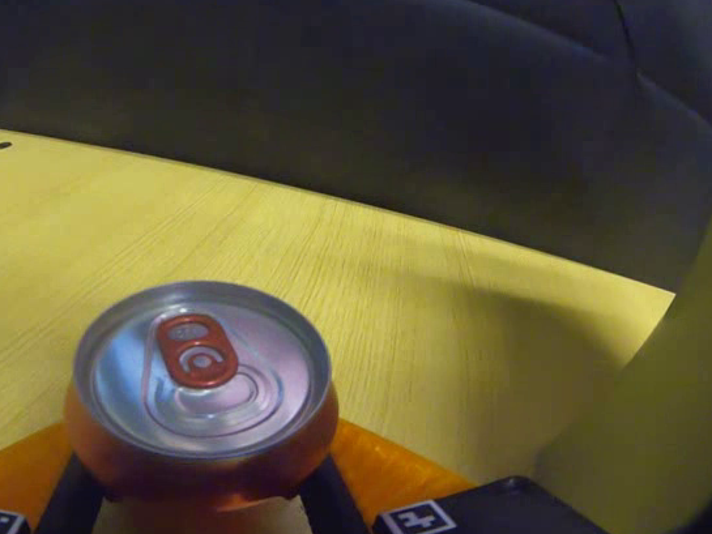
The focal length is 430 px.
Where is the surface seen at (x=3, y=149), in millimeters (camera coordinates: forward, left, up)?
(399, 467, 185)

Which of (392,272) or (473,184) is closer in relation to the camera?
(392,272)

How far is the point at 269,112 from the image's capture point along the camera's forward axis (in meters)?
0.394

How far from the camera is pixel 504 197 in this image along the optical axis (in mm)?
429

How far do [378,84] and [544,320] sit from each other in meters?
0.283

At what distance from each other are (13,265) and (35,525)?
0.271m

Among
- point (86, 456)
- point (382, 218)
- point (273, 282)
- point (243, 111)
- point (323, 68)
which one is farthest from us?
point (382, 218)

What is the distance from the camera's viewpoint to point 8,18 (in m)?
0.271

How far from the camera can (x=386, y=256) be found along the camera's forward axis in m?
0.390

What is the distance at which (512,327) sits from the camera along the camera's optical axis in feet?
1.117

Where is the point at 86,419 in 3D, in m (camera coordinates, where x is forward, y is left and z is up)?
(0.078, 0.059, -0.044)

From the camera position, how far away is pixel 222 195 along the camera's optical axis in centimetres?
42.1

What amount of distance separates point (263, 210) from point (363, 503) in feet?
1.178

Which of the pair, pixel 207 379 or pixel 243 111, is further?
pixel 243 111

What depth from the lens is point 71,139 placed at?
17.62 inches

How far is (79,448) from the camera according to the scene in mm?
82

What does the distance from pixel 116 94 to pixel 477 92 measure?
391 mm

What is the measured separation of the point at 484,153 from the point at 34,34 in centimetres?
51.6

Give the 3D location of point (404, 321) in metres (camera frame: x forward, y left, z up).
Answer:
(0.313, -0.038, -0.046)

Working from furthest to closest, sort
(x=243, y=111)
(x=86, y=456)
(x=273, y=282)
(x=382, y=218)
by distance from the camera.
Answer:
(x=382, y=218), (x=243, y=111), (x=273, y=282), (x=86, y=456)

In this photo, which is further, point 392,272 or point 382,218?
point 382,218

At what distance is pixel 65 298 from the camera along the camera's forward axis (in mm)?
231

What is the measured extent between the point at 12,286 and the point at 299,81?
12.73 inches
